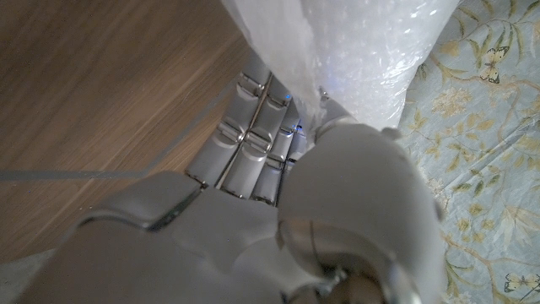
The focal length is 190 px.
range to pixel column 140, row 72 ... 24.0 centimetres
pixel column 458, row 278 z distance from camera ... 51.5 centimetres
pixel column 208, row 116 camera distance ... 40.8 centimetres
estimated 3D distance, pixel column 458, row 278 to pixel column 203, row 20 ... 80.8 centimetres
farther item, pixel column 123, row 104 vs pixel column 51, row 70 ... pixel column 123, row 104
